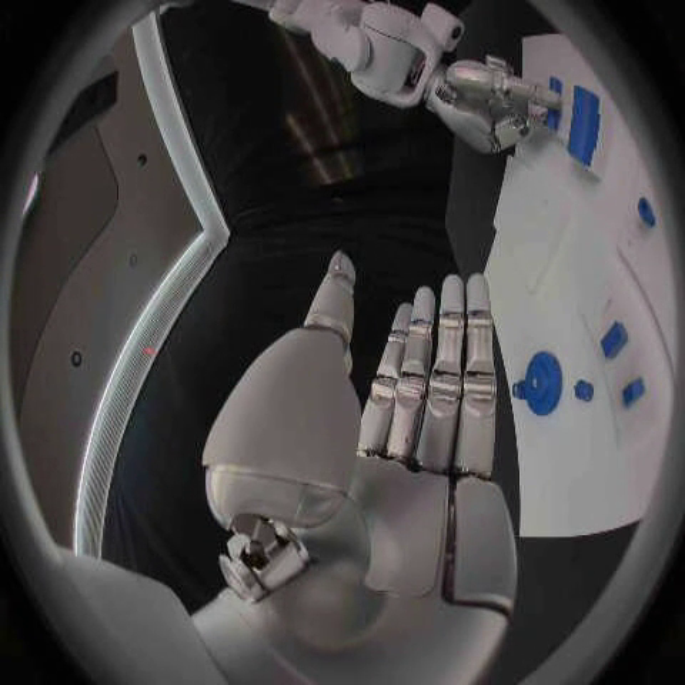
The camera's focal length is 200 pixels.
**What distance separates pixel (324, 151) from the camera? Answer in centimeters. Digits only.**
101.9

**What distance separates pixel (176, 338) from the camera? Answer in centimeters. Digits only.**
112.2

**What distance separates pixel (296, 150) from the camera? Answer in centimeters. Digits only.**
104.4

**What distance separates pixel (386, 209) from the camera? Answer in centimeters. Digits only.**
115.2

